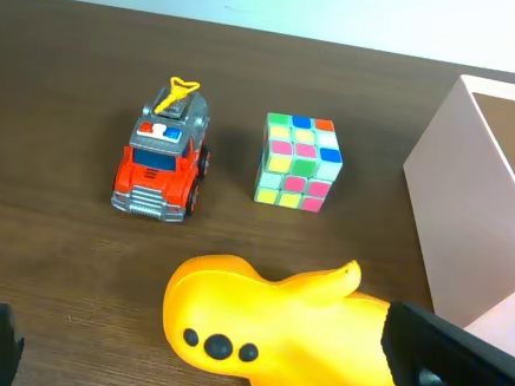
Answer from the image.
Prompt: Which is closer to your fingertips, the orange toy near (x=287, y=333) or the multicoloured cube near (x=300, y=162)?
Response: orange toy

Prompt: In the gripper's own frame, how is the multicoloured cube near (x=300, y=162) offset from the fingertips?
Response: right by 7.2 cm, down by 3.9 cm, forward by 20.0 cm

